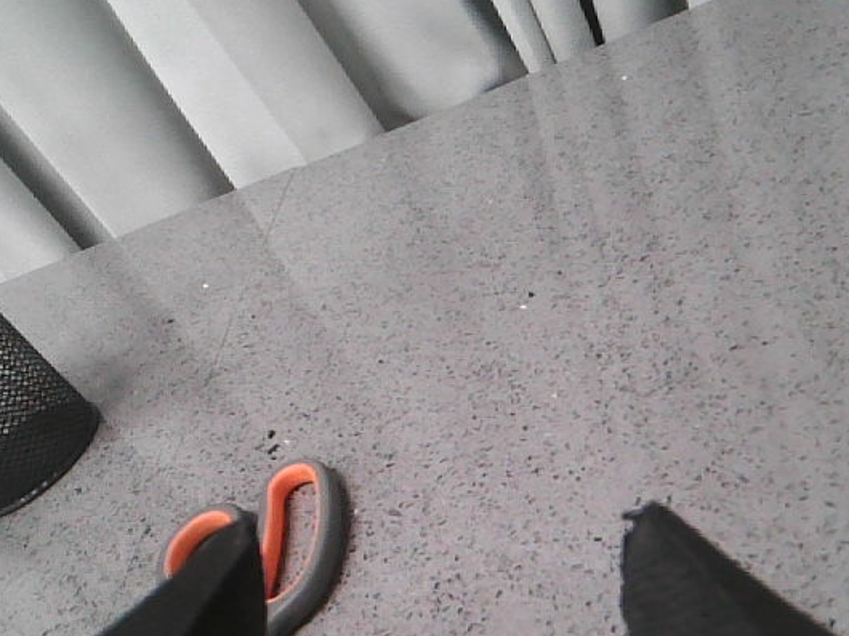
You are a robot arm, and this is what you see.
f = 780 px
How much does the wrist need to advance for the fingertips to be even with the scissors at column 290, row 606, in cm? 11.8
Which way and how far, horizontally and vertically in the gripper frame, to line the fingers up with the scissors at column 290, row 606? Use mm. 51 left; 98 down
